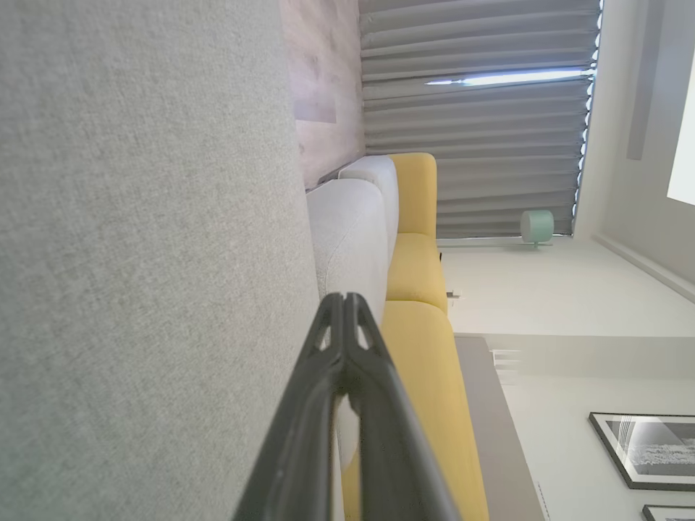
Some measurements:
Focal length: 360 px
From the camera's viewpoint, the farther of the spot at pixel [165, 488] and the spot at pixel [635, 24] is the spot at pixel [635, 24].
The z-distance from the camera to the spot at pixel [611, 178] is 3.24m.
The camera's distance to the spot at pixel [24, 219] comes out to 0.10m.
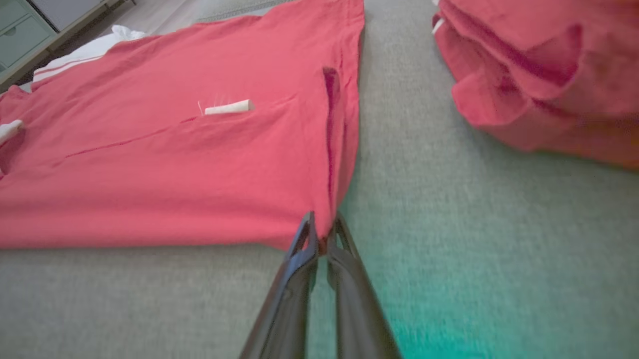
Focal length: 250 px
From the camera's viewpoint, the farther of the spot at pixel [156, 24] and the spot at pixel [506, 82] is the spot at pixel [156, 24].
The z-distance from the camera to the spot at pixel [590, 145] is 0.09m.
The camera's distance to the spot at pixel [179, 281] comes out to 0.11m.
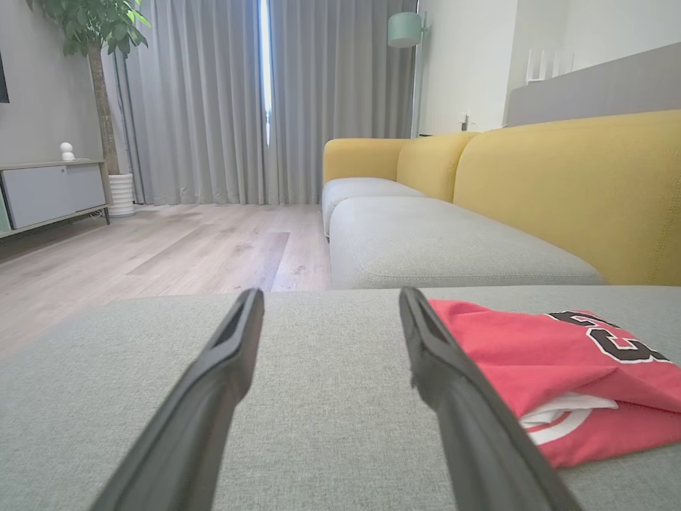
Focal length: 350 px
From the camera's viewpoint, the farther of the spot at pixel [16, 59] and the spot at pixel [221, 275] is the spot at pixel [16, 59].
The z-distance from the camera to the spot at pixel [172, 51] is 3.28m.
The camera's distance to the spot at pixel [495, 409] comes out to 0.06m.
